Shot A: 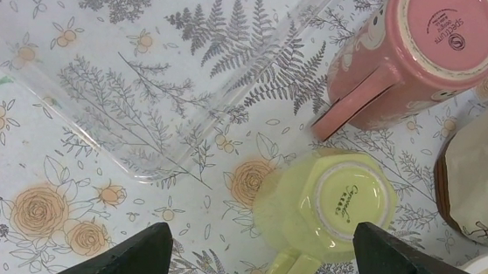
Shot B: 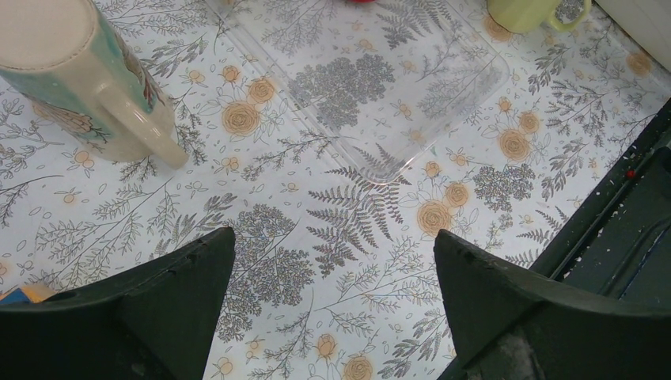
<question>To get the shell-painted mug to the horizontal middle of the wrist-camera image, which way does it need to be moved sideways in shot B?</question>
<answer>right</answer>
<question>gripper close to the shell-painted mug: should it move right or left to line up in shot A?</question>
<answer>right</answer>
